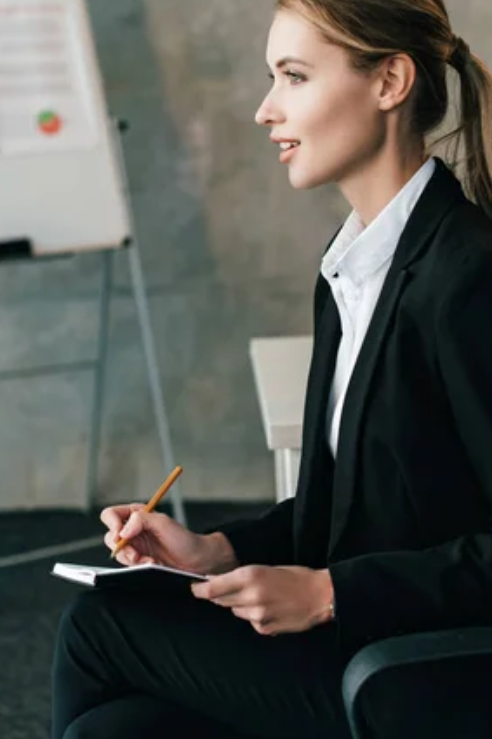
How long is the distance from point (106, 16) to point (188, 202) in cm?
58

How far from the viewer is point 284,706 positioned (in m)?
1.27

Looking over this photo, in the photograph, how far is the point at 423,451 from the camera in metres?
1.28

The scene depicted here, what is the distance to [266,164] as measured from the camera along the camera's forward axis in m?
3.82

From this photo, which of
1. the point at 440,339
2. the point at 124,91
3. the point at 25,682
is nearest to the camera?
the point at 440,339

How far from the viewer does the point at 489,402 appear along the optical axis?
1.21 m

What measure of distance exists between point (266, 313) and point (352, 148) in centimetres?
247

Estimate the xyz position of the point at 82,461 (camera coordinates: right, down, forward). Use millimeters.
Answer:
(-493, 278, 3933)

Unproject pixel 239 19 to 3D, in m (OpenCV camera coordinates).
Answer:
(-0.02, -1.01, 3.74)

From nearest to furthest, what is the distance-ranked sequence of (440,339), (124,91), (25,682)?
(440,339) < (25,682) < (124,91)

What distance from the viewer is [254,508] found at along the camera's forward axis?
3.93 metres

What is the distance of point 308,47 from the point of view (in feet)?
4.67

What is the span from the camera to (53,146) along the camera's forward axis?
3.26 meters

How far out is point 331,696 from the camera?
128 centimetres

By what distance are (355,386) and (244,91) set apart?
258cm

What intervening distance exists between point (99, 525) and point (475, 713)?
2605 millimetres

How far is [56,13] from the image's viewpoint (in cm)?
331

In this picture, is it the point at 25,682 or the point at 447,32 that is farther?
the point at 25,682

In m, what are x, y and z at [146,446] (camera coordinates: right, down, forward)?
(-0.30, 0.23, 3.93)

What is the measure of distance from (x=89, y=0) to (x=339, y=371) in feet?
8.32

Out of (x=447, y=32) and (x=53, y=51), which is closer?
(x=447, y=32)

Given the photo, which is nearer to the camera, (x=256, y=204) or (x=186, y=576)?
(x=186, y=576)

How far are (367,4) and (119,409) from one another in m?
2.62
